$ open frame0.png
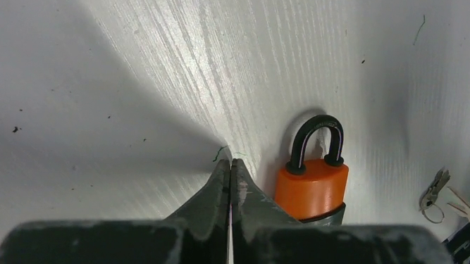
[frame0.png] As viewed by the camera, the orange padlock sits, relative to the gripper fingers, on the right.
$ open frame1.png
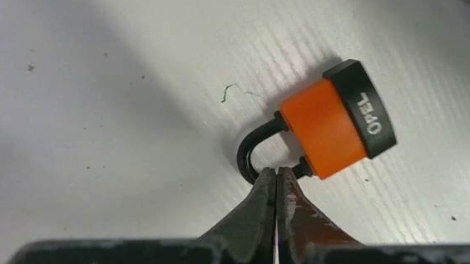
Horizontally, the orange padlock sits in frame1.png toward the right.
